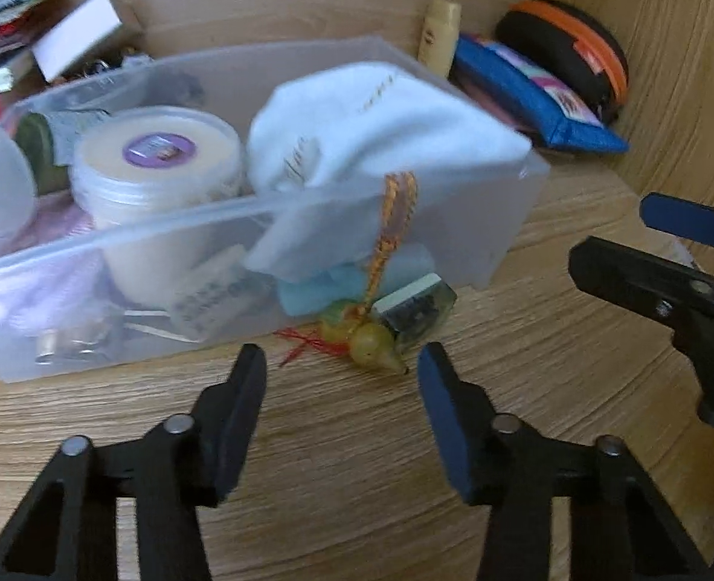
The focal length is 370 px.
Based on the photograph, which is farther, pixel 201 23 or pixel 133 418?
pixel 201 23

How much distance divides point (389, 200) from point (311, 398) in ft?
0.268

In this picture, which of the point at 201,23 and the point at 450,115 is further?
the point at 201,23

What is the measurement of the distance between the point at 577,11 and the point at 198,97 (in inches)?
13.67

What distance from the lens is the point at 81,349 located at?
0.118m

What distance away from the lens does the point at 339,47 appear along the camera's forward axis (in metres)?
0.203

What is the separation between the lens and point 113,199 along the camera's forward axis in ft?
0.312

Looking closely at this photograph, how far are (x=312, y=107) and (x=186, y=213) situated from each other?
0.062 meters

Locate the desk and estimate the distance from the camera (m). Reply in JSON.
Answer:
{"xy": [345, 473], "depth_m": 0.125}

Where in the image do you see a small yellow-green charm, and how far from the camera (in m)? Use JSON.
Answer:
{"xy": [372, 346], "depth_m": 0.136}

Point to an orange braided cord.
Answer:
[393, 219]

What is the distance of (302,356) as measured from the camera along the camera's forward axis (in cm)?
15.2

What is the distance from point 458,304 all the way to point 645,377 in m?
0.124

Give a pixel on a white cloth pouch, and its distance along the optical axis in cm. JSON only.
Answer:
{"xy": [375, 128], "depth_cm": 10.4}

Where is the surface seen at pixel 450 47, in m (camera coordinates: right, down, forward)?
(0.093, -0.230, 0.293)

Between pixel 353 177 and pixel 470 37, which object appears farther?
pixel 470 37

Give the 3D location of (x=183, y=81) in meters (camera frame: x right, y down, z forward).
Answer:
(-0.107, -0.127, 0.184)

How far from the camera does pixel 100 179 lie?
0.095 meters

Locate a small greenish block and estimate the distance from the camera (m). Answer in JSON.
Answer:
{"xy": [417, 306], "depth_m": 0.151}

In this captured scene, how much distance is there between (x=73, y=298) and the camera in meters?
0.094

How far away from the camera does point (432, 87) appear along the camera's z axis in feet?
0.351

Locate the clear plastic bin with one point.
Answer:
[73,255]

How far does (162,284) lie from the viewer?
4.17 inches
